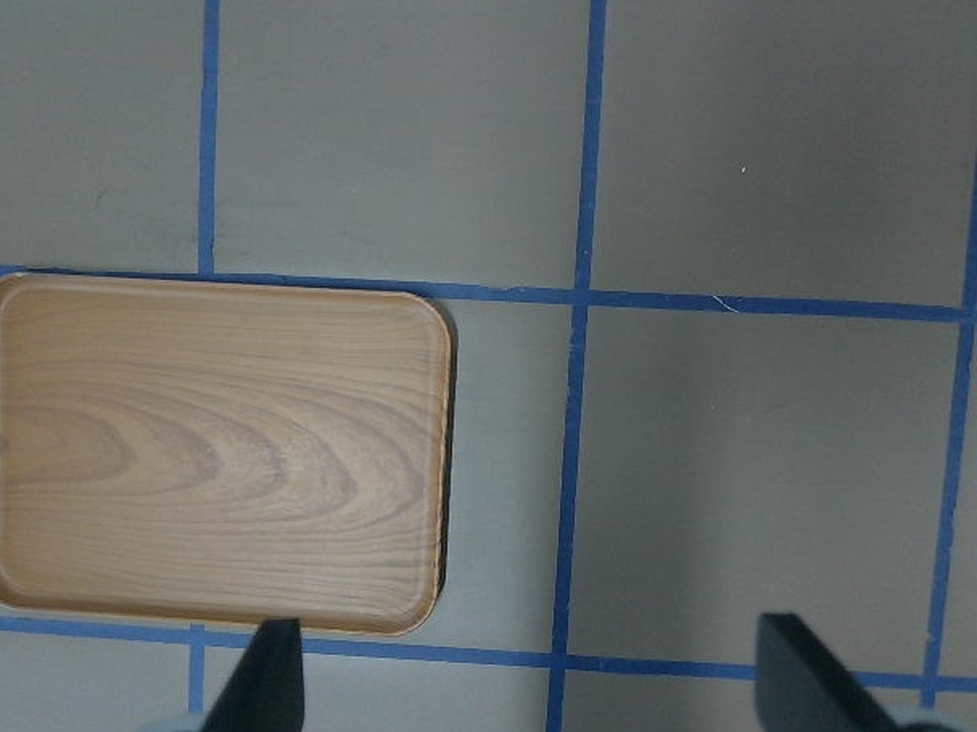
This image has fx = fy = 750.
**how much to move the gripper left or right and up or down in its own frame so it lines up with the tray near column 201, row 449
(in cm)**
19.0 to the left, 3.5 down

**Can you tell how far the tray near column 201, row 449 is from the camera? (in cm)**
49.5

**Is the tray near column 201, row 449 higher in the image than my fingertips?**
yes

